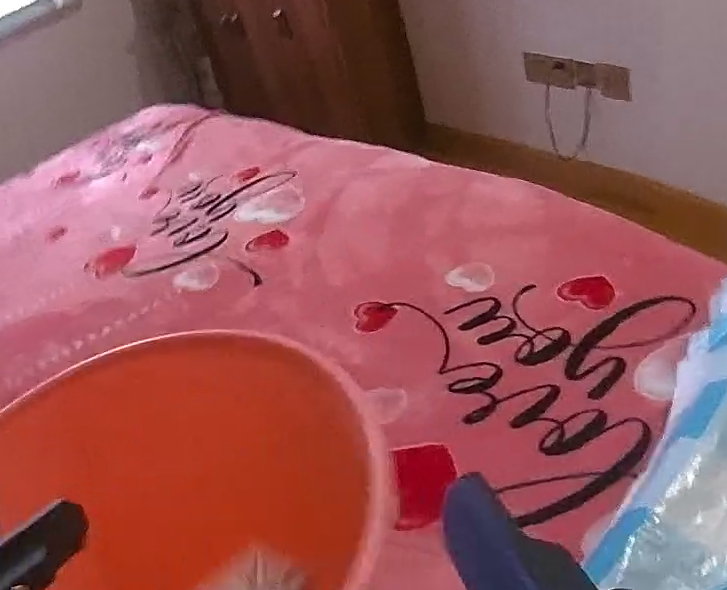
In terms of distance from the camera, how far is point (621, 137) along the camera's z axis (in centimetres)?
155.0

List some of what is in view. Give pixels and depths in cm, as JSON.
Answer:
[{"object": "bucket", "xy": [181, 348], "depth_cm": 27.4}]

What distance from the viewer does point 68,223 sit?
3.455 ft

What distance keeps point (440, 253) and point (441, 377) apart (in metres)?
0.19

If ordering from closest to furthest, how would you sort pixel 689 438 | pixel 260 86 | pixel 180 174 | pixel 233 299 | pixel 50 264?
pixel 689 438 → pixel 233 299 → pixel 50 264 → pixel 180 174 → pixel 260 86

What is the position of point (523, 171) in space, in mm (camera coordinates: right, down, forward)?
(514, -385, 1864)

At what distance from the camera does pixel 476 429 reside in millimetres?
495

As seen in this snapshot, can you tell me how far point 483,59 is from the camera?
1782mm

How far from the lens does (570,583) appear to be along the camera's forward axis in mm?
87

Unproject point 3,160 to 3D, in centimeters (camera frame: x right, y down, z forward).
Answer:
(-148.5, -59.5, 220.9)

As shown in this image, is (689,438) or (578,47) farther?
(578,47)

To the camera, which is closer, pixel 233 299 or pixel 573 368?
pixel 573 368

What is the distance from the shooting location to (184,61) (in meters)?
2.54

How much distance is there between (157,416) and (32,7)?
2587 millimetres

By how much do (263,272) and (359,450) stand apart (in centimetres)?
56.0

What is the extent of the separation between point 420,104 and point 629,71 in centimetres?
85.5

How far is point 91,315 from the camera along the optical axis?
2.445 ft

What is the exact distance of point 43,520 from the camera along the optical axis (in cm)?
14.8
